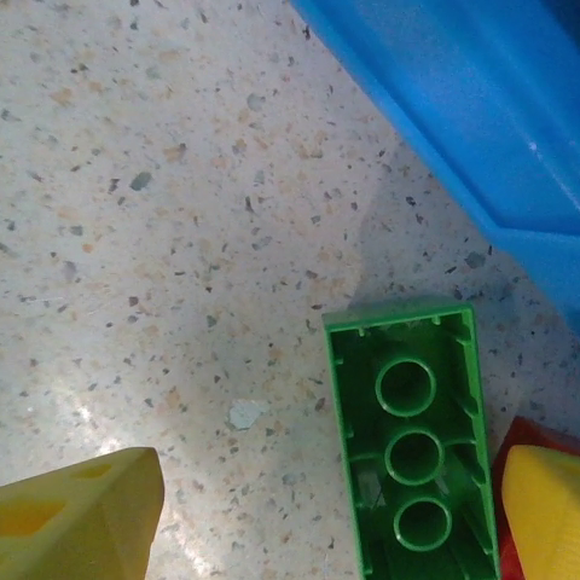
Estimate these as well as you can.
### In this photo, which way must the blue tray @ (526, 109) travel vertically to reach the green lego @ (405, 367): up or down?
down

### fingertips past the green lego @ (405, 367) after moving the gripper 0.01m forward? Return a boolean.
false

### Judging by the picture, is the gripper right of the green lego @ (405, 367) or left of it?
left

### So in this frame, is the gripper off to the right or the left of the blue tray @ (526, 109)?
left

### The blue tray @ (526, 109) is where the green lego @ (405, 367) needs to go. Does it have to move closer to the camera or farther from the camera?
closer

